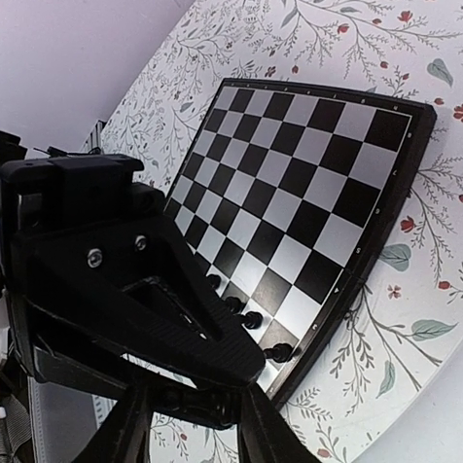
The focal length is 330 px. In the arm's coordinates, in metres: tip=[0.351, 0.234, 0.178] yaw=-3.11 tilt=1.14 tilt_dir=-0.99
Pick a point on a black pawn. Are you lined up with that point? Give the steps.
Black pawn: at (279, 353)
Where the gripper would land if lowered vertically: (191, 396)
Offset right in the picture ≈ -0.067 m, ignoring height (the point only appears right of the landing spot because of the viewpoint)
Offset up in the picture ≈ 0.020 m
Picture right, in the arm's axes = (cos(yaw), sin(yaw)) = (cos(-3.11), sin(-3.11)) = (-1.000, -0.032)
Picture up, in the arm's axes = (-sin(yaw), cos(yaw)) = (0.032, -1.000)
Move = offset right * picture right + offset up * picture up = -0.067 * (-1.000, -0.032) + 0.020 * (0.032, -1.000) = (0.068, -0.018) m
Goal = tip + move = (0.351, 0.234) + (0.068, -0.018) = (0.419, 0.216) m
Length of the move = sqrt(0.068^2 + (-0.018)^2) = 0.070 m
Lined up (within 0.02 m)? 0.070 >= 0.02, so no
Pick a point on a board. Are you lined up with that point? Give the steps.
Board: at (288, 195)
Where the gripper would land if lowered vertically: (191, 396)
Offset right in the picture ≈ -0.042 m, ignoring height (the point only appears right of the landing spot because of the viewpoint)
Offset up in the picture ≈ 0.151 m
Picture right, in the arm's axes = (cos(yaw), sin(yaw)) = (cos(-3.11), sin(-3.11)) = (-1.000, -0.032)
Picture up, in the arm's axes = (-sin(yaw), cos(yaw)) = (0.032, -1.000)
Move = offset right * picture right + offset up * picture up = -0.042 * (-1.000, -0.032) + 0.151 * (0.032, -1.000) = (0.047, -0.150) m
Goal = tip + move = (0.351, 0.234) + (0.047, -0.150) = (0.398, 0.084) m
Length of the move = sqrt(0.047^2 + (-0.150)^2) = 0.157 m
Lined up (within 0.02 m)? 0.157 >= 0.02, so no
